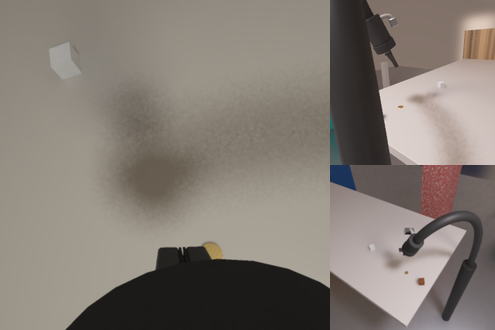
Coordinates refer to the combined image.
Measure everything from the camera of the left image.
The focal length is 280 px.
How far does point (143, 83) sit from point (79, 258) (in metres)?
0.234

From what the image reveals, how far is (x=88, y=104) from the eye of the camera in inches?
15.15

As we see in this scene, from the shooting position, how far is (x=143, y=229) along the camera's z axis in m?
0.318

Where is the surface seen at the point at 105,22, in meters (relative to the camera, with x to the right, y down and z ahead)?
(-0.090, -0.215, 0.423)

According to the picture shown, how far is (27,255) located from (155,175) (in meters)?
0.182

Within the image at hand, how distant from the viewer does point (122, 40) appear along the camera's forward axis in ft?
1.333

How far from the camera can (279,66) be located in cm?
34.6

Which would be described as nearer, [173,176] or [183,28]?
[173,176]

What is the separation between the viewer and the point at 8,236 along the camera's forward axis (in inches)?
13.72

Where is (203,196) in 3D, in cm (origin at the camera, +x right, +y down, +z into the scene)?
(4.2, 3.5, 31.7)

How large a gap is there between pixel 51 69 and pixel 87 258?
0.280 meters

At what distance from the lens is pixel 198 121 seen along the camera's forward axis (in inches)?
13.57

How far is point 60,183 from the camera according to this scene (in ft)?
1.170

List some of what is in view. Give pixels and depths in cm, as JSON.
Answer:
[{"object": "cube", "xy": [64, 60], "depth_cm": 37.6}, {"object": "coin", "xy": [214, 250], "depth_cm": 29.5}]

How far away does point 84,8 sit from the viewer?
1.447 ft

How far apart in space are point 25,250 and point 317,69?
0.409 metres
